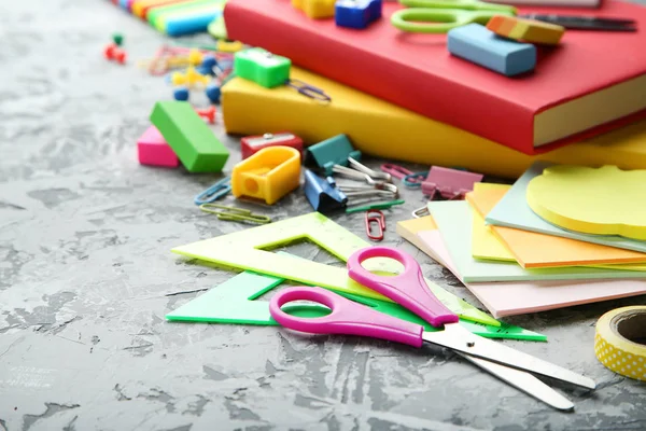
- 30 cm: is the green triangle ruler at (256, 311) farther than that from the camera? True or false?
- true
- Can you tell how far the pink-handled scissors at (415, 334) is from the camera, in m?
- Close to 0.42 m.
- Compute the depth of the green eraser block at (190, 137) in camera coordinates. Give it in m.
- Roughly 0.54 m from the viewpoint.
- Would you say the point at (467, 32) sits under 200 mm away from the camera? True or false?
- false
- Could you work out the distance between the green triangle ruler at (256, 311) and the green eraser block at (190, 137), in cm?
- 13 cm
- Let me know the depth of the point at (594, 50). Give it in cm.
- 54 cm from the camera.
